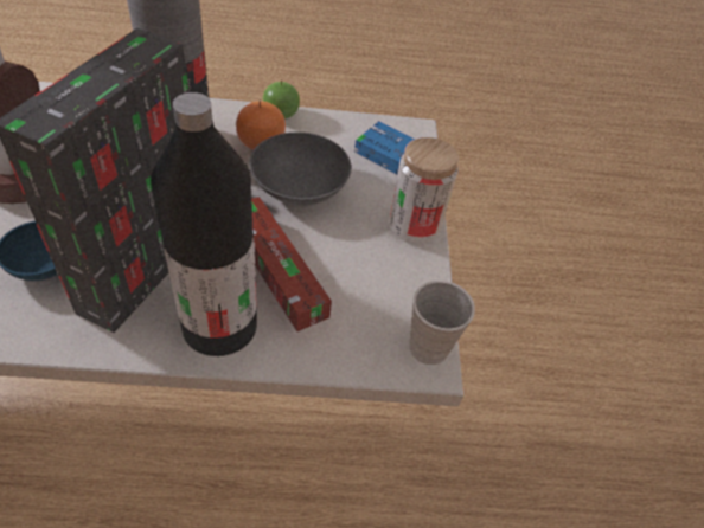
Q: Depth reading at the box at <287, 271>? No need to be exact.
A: approximately 75 centimeters
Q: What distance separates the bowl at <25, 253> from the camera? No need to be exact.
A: approximately 76 centimeters
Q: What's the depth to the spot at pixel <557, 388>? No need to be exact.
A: approximately 150 centimeters
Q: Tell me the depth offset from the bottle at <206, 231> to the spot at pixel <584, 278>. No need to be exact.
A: approximately 120 centimeters
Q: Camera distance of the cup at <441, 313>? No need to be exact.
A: approximately 72 centimeters
